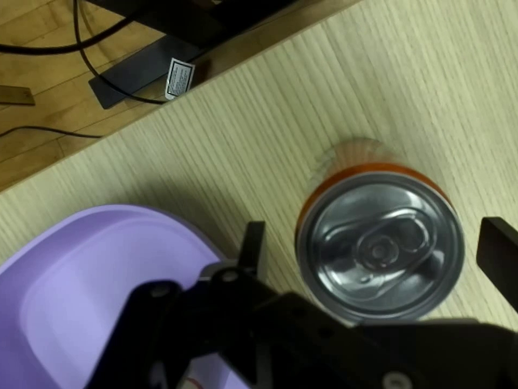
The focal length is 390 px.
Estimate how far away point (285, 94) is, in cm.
22.3
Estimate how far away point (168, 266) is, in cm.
24.7
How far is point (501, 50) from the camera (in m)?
0.209
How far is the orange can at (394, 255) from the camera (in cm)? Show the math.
True size: about 5.7 cm
Edges: (310, 193), (447, 295)
Apparent size = sqrt((447 - 310)^2 + (295 - 193)^2) = 171 px
Distance from the camera = focal length * true size / apparent size = 390 * 5.7 / 171 = 13.0 cm
